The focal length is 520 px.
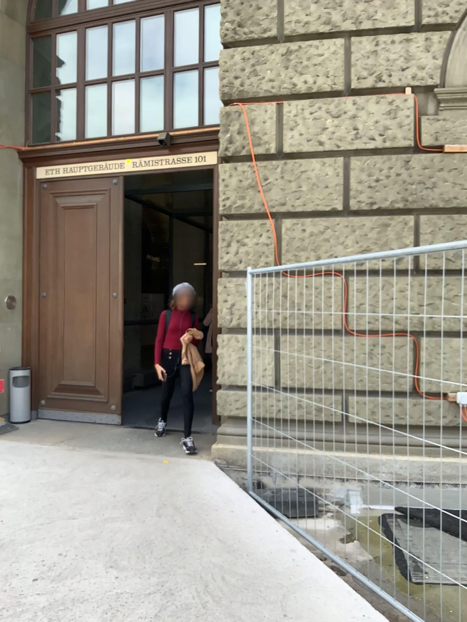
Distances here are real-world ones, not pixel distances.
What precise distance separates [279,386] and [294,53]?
9.46ft

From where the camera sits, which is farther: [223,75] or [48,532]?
[223,75]

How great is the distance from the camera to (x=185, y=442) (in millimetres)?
4953

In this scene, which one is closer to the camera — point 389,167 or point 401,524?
point 401,524

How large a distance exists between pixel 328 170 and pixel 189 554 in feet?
10.4

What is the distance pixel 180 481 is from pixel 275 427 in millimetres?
953

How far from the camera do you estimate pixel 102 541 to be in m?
3.16

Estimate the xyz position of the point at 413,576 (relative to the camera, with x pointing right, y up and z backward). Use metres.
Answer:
(1.11, -1.65, -3.22)

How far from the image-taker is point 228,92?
464cm

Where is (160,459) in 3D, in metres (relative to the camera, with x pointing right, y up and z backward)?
(-0.65, -1.32, -4.59)

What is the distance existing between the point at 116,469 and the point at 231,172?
2733 millimetres

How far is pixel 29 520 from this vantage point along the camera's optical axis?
3.42m

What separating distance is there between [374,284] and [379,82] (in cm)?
173

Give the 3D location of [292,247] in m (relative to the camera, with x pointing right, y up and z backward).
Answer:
(0.50, 0.53, -4.51)

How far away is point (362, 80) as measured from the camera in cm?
445

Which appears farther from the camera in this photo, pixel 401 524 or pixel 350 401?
pixel 350 401

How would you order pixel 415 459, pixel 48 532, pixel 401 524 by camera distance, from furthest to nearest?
pixel 415 459
pixel 401 524
pixel 48 532

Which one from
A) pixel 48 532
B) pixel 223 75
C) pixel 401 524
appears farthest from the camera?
pixel 223 75

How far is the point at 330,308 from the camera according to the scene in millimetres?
4422

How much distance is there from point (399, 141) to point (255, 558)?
11.1 feet

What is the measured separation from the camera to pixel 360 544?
3.65 m

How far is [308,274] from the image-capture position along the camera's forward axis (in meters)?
4.45

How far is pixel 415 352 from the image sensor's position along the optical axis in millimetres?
4309
